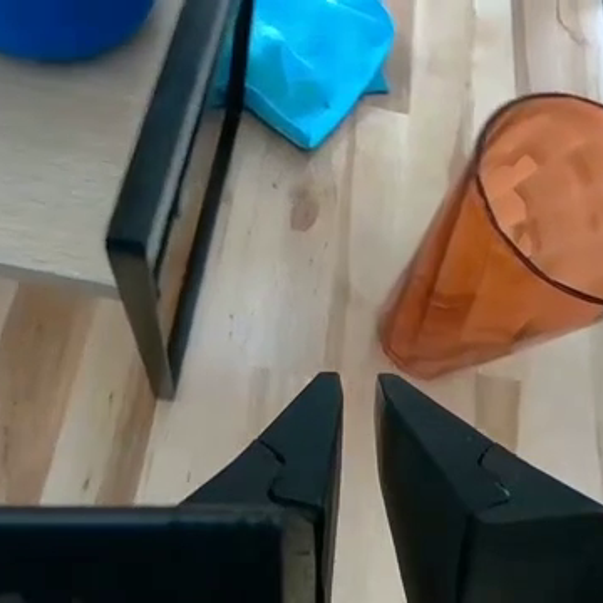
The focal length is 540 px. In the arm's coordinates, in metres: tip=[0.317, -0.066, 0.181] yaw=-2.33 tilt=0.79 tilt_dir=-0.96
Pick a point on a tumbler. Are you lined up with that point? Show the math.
Tumbler: pixel (533, 235)
Going straight down, the gripper lands at: (266, 491)
Gap right in the picture ≈ 0.115 m
Gap up in the picture ≈ 0.112 m
Picture right, in the arm's axes = (cos(yaw), sin(yaw)) = (cos(-2.33), sin(-2.33)) = (-0.688, -0.725)
Picture up, in the arm's axes = (-sin(yaw), cos(yaw)) = (0.725, -0.688)
Move = gap right × picture right + gap up × picture up = 0.115 × (-0.688, -0.725) + 0.112 × (0.725, -0.688) = (0.002, -0.160) m
Target = tip + move = (0.317, -0.066) + (0.002, -0.160) = (0.319, -0.226) m
Length of the move = √(0.002² + (-0.160)²) = 0.160 m
Lined up (within 0.02 m)? 0.160 ≥ 0.02, so no
